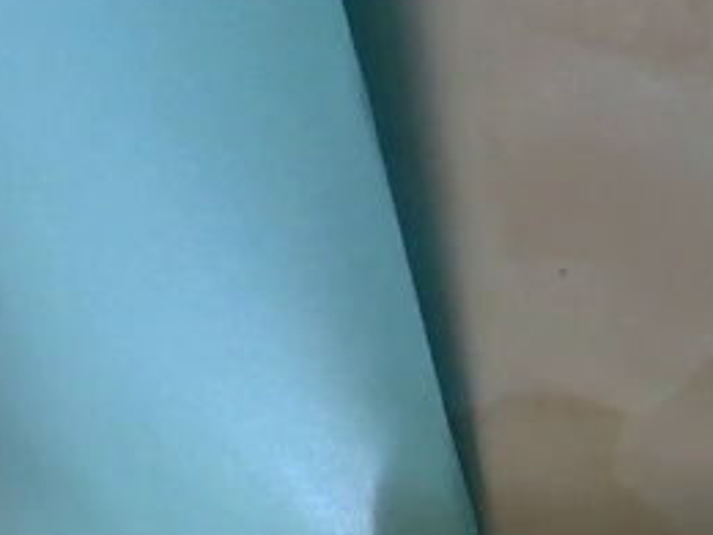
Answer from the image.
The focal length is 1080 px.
Q1. How far back from the lens is the spot at column 122, row 122? Use cm. Number only.
A1. 9.3

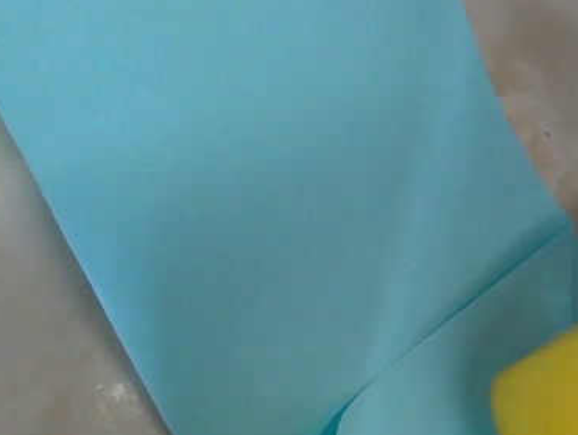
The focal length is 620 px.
Q2. How far back from the lens is the spot at column 271, row 398? Use cm. Number only.
A2. 9.5

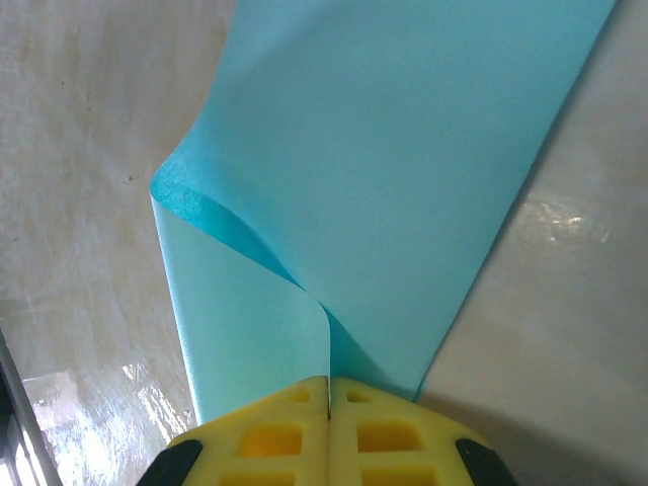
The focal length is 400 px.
Q3. How far back from the lens is the spot at column 39, row 348? Use cm. Number only.
A3. 23.5

